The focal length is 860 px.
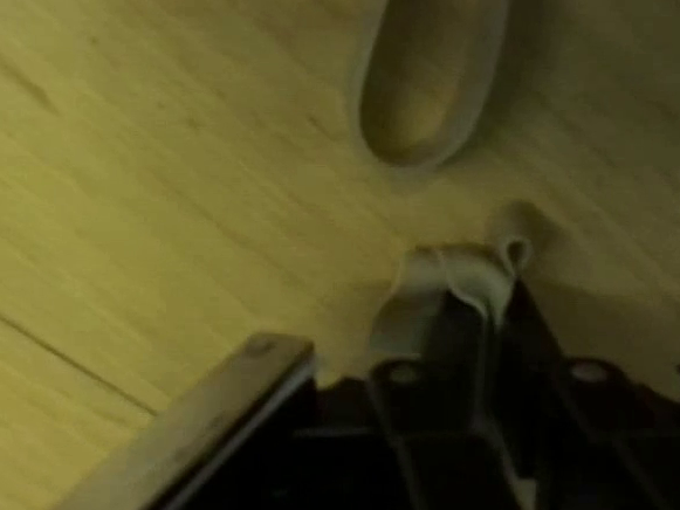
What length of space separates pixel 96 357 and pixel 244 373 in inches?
1.91

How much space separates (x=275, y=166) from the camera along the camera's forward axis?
0.512 ft

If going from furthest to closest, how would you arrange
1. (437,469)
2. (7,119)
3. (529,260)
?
(529,260) → (7,119) → (437,469)

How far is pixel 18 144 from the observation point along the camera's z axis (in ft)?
0.487

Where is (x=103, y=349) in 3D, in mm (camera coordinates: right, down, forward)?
(-45, 18, 164)

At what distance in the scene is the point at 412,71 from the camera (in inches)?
6.04

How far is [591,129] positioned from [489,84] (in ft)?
0.073

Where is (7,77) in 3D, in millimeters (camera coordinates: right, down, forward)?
(-56, -30, 144)

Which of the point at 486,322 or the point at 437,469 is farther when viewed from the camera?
the point at 486,322

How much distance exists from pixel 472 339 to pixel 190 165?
0.059 metres

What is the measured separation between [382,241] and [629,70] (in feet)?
0.182

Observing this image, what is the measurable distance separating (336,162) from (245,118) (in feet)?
0.061

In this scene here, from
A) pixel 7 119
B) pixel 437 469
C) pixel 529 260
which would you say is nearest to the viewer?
pixel 437 469

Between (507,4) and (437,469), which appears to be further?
(507,4)

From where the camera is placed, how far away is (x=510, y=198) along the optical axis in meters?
0.164

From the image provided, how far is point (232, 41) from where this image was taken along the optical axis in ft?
0.483

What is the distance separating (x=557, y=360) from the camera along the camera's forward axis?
0.434 feet

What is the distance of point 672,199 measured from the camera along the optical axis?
0.556 feet

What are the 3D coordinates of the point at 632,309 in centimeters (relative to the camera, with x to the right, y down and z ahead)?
(6.0, 1.1, 17.7)

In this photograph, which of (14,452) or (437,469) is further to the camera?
(14,452)

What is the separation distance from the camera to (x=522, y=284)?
16.8cm

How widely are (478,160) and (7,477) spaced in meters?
0.111

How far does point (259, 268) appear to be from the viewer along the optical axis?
16.2 centimetres
